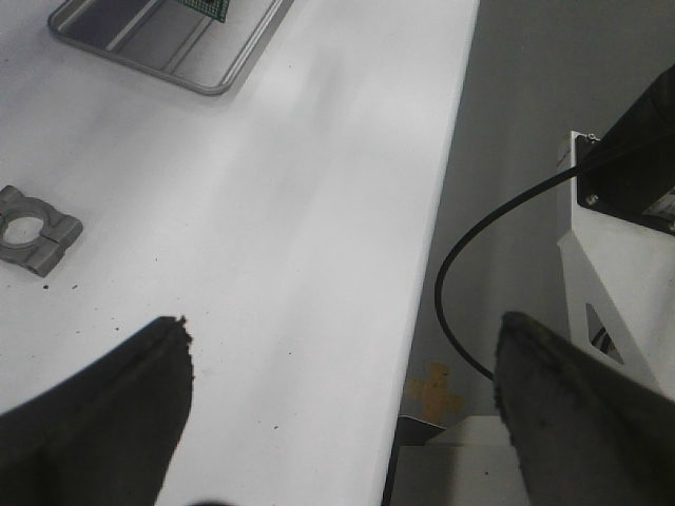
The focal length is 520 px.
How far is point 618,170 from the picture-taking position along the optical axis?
0.40 metres

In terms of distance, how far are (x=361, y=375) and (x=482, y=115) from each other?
134.5 cm

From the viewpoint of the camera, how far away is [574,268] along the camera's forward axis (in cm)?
42.5

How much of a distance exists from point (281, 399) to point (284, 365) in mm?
19

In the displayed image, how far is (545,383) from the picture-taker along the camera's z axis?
93 millimetres

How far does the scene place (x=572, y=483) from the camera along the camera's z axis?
0.08 metres

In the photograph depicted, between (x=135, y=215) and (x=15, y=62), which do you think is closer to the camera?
(x=135, y=215)

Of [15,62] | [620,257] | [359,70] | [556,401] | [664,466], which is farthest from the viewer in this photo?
[359,70]

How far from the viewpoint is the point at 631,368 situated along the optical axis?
0.42 m

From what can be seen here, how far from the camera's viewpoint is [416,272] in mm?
355

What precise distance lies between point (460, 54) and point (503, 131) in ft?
3.50

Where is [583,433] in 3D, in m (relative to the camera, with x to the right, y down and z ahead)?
(0.038, 0.032, 0.081)

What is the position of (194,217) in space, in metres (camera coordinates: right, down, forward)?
(-0.095, -0.008, 0.342)

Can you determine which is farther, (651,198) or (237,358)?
(651,198)

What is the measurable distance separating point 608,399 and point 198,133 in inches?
13.74

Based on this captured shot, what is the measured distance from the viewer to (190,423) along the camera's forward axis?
0.28 m

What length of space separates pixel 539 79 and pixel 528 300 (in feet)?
2.63

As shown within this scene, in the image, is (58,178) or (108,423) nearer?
(108,423)

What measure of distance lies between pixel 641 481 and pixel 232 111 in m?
0.38

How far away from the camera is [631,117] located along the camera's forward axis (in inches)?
15.61

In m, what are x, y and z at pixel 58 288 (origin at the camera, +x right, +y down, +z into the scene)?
(-0.160, 0.034, 0.298)

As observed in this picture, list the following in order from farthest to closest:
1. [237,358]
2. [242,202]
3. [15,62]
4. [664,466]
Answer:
[15,62] > [242,202] > [237,358] > [664,466]

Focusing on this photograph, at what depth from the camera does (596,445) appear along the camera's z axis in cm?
7.8
